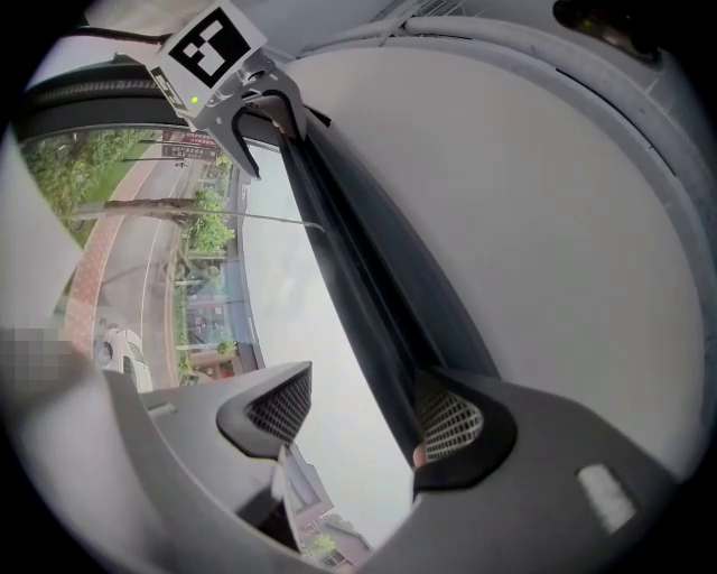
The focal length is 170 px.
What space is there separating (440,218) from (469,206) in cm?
3.8

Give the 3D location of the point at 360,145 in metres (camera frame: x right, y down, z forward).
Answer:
(-0.002, -0.235, 0.249)

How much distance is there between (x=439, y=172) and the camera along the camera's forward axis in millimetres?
184

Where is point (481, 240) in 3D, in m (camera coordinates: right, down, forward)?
(0.132, -0.043, 0.161)

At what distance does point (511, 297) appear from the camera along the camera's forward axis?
0.464ft

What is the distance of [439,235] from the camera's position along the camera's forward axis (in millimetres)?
195

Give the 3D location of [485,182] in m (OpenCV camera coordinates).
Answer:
(0.139, -0.110, 0.148)

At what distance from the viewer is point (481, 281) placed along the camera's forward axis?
0.16m

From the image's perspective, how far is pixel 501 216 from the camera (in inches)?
5.61

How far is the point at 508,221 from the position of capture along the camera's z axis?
0.454 ft

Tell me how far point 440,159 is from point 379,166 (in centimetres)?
10.6

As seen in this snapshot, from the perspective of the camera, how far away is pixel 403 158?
0.22 metres

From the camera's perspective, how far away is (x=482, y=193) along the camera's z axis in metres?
0.15

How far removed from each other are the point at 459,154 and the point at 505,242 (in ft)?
0.40

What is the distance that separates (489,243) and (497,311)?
0.241 feet

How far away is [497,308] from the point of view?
15.2cm
